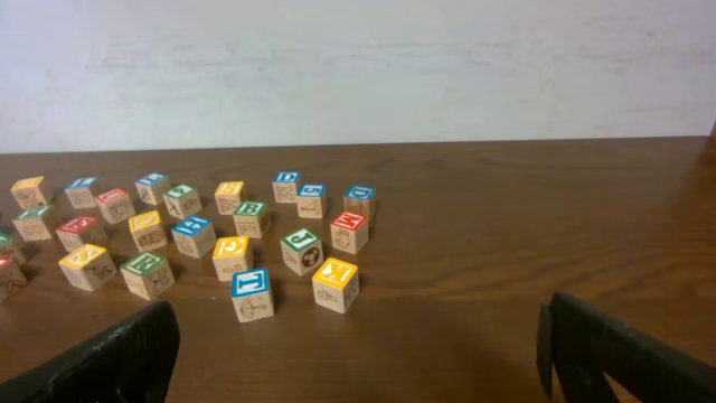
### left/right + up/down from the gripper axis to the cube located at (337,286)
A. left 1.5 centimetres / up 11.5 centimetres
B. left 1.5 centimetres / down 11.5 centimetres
B

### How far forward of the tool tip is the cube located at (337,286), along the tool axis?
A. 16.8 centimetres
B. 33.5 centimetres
A

